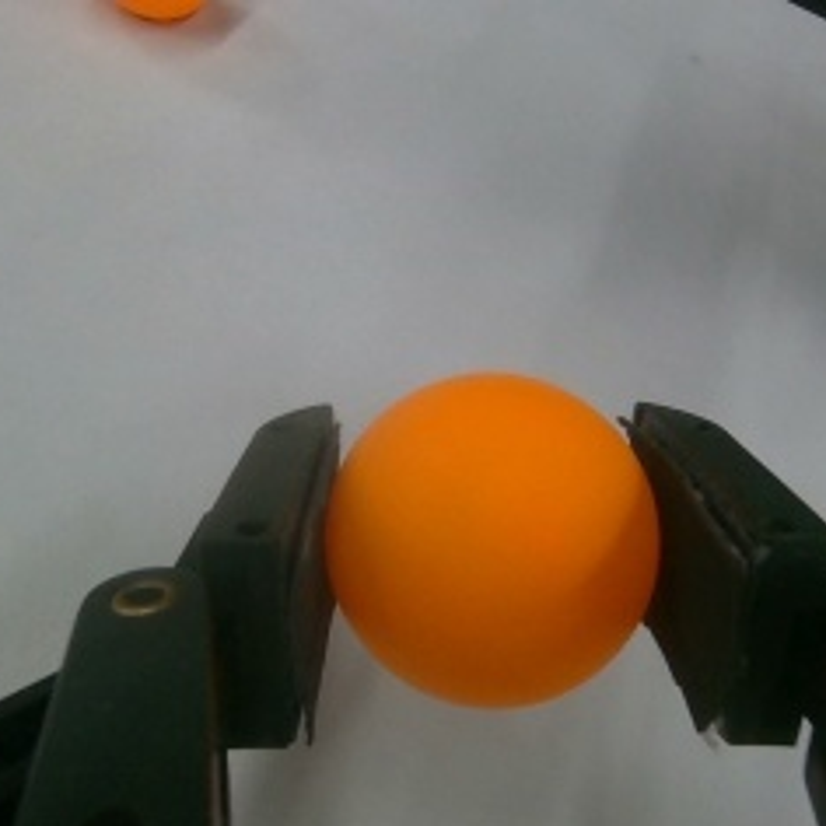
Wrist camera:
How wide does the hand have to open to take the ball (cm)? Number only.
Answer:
3.5
